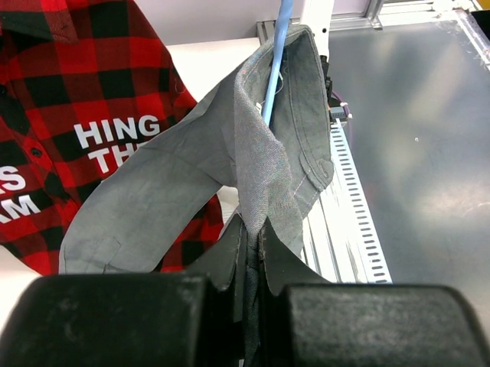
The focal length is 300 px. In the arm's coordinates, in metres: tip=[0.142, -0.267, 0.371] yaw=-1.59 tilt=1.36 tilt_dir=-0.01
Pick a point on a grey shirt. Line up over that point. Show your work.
Grey shirt: at (260, 160)
Spot straight below the gripper: (250, 222)
Gap right in the image ≈ 0.006 m
Gap up in the image ≈ 0.017 m
Image right, in the arm's axes = (cos(yaw), sin(yaw)) = (cos(-1.59), sin(-1.59)) = (-0.019, -1.000)
Image up, in the arm's axes = (-sin(yaw), cos(yaw)) = (1.000, -0.019)
Move = gap right × image right + gap up × image up = 0.006 × (-0.019, -1.000) + 0.017 × (1.000, -0.019) = (0.017, -0.006) m
Target = tip + move = (0.142, -0.267) + (0.017, -0.006) = (0.159, -0.273) m
Distance to move = √(0.017² + (-0.006)²) = 0.018 m
Lined up before moving (within 0.02 m)? 0.018 < 0.02, so yes
